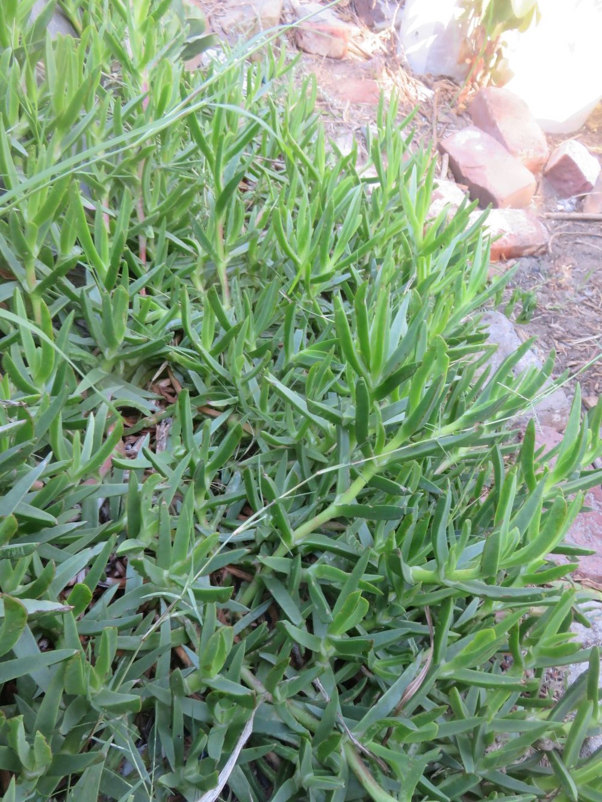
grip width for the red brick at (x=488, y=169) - 0.096 metres
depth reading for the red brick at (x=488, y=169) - 1.380 metres
